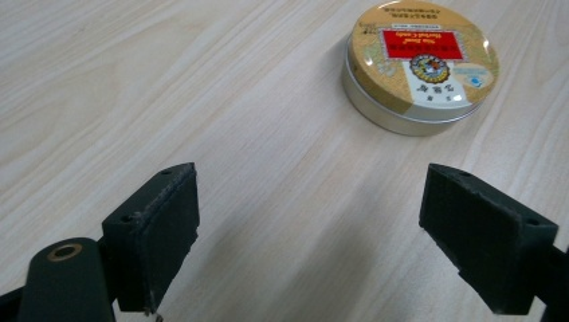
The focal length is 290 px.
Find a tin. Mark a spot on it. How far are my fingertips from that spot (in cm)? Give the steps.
Where the fingertips would meet: at (309, 180), depth ≈ 11.4 cm
Tin: at (420, 65), depth ≈ 13.3 cm
Forward = object depth − fingertip depth = 13.3 − 11.4 = 1.9 cm
Right of the fingertips ≈ 5.3 cm
Down from the fingertips ≈ -5.2 cm
Total distance = √(forward² + right² + down²) = √(1.9² + 5.3² + (-5.2)²) = 7.7 cm
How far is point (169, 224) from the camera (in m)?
0.074
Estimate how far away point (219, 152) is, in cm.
13.6
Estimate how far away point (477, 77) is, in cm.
13.2
